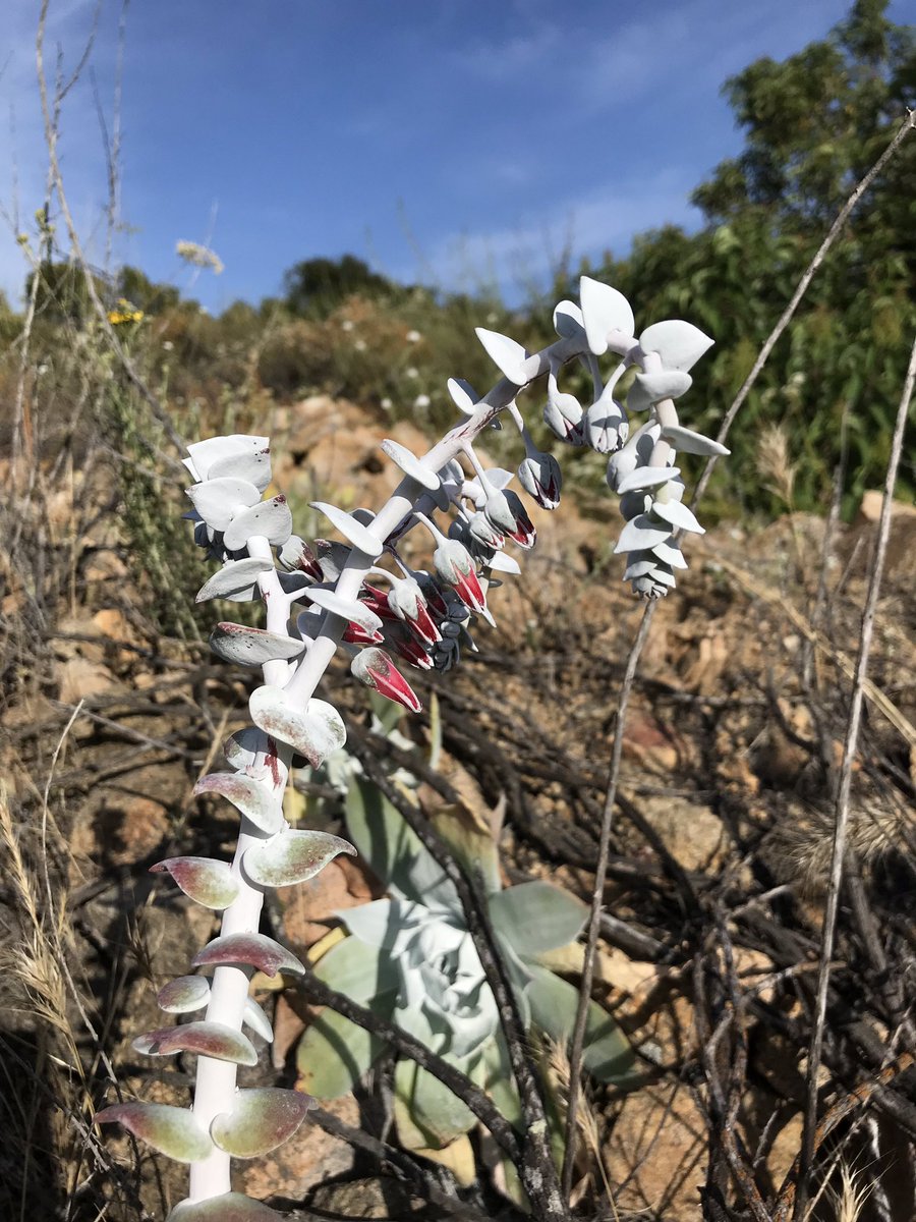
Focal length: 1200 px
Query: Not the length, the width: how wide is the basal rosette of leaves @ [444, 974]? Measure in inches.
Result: 9.6
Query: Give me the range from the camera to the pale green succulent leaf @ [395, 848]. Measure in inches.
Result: 33.9
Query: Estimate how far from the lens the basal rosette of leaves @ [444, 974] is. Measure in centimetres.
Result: 81.6
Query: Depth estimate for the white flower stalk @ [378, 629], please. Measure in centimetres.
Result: 54.7
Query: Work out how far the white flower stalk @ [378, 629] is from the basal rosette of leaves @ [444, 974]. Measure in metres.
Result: 0.361
